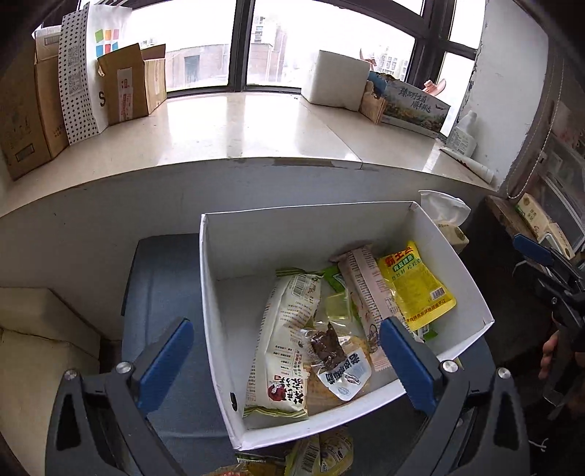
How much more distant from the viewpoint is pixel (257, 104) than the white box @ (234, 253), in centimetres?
21.8
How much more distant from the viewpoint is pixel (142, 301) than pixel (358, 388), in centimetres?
6.3
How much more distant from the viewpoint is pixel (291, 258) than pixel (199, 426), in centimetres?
12.2
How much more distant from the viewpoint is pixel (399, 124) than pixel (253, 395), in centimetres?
37.9
